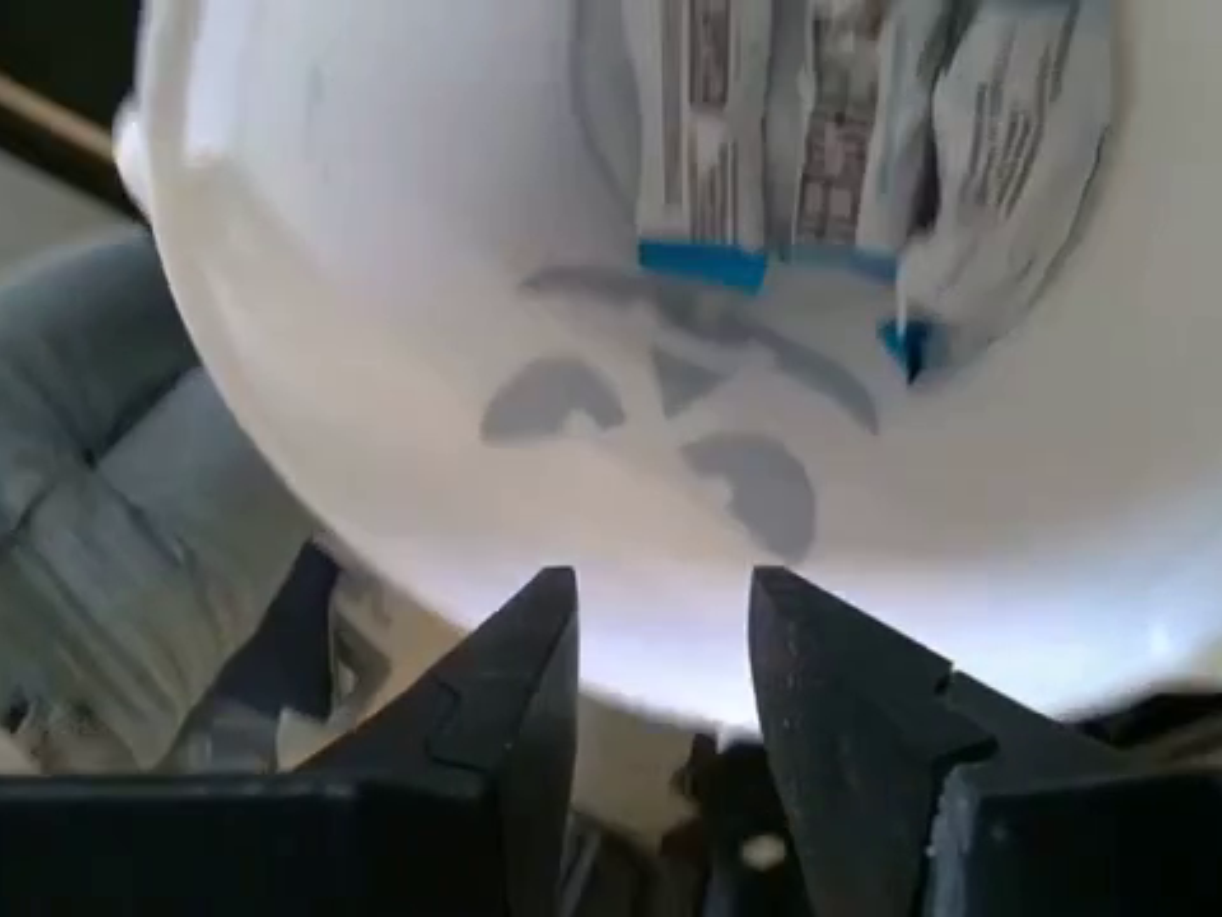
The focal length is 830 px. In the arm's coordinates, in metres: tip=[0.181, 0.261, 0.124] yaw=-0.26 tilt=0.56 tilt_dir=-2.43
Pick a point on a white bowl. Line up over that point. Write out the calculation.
White bowl: pixel (352, 304)
Where the gripper would land: (812, 208)
Gap right in the image ≈ -0.068 m
Gap up in the image ≈ 0.008 m (as if seen from straight overhead; perspective puts the point's pixel below the landing spot)
Image right, in the arm's axes = (cos(yaw), sin(yaw)) = (cos(-0.26), sin(-0.26)) = (0.966, -0.257)
Image up, in the arm's axes = (-sin(yaw), cos(yaw)) = (0.257, 0.966)
Move = gap right × image right + gap up × image up = -0.068 × (0.966, -0.257) + 0.008 × (0.257, 0.966) = (-0.064, 0.025) m
Goal = tip + move = (0.181, 0.261) + (-0.064, 0.025) = (0.117, 0.286) m
Length of the move = √((-0.064)² + 0.025²) = 0.069 m
Lined up before moving (within 0.02 m)? 0.069 ≥ 0.02, so no
